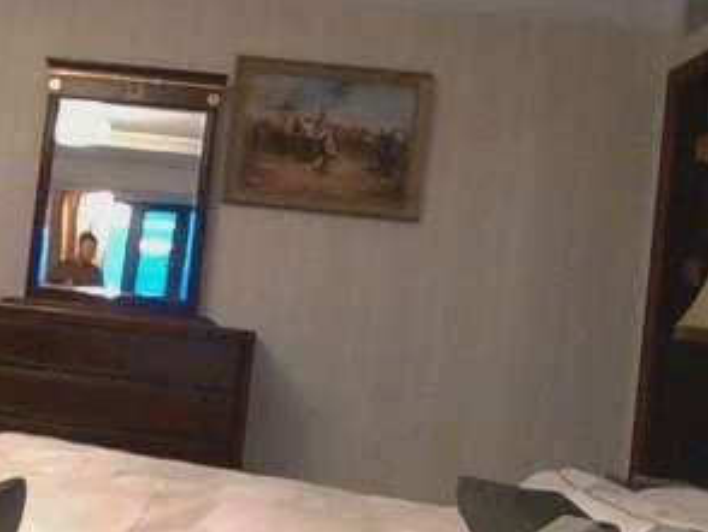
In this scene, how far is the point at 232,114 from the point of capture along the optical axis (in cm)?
382.9

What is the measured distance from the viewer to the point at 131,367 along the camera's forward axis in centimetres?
324.0

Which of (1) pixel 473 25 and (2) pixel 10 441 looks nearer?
(2) pixel 10 441

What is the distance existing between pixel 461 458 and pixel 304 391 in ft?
2.20

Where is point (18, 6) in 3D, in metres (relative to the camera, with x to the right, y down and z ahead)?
(-1.373, -1.070, 3.736)

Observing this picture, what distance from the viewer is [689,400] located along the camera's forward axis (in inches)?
146.55

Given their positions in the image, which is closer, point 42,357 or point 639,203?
point 42,357

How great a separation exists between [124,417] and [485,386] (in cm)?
147.5

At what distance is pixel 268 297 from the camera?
381.6 centimetres

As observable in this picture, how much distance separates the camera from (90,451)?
1.73 m

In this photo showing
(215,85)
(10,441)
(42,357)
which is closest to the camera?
(10,441)

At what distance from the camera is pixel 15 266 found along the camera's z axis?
367.6 cm

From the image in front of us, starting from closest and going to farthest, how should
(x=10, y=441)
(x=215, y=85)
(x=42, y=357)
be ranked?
(x=10, y=441)
(x=42, y=357)
(x=215, y=85)

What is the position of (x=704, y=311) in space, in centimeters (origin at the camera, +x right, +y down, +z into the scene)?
(90.8, 12.2, 270.6)

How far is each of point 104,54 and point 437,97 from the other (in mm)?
1357

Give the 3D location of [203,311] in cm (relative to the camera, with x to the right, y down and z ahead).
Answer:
(-61.0, 18.2, 377.3)

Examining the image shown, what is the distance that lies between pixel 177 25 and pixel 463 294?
1588 mm

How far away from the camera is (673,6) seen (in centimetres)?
406.6

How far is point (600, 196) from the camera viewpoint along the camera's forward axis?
402.7cm

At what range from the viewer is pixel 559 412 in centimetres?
394.9

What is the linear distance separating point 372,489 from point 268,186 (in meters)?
1.27

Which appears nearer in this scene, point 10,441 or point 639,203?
point 10,441

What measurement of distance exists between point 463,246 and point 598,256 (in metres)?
0.54
